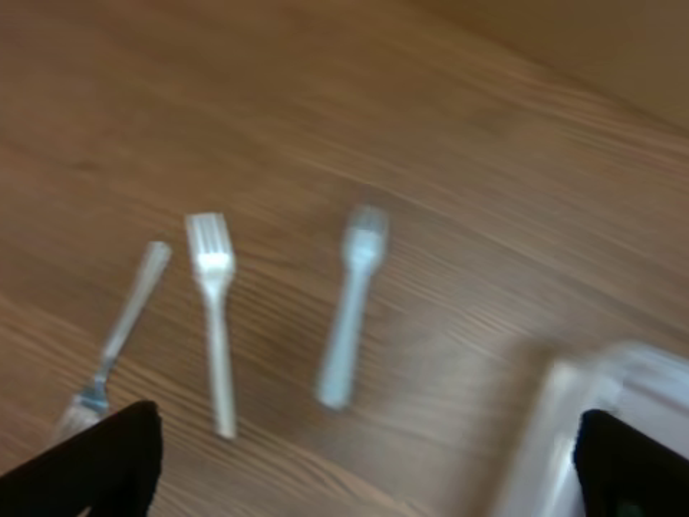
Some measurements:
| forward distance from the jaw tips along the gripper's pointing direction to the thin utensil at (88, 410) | 19.1 cm |
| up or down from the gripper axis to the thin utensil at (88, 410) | down |
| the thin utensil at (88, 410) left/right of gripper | left |
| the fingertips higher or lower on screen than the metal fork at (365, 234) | lower |
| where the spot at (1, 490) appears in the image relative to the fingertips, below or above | below |
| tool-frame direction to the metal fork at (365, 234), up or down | down |
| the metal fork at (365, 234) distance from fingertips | 28.8 cm |
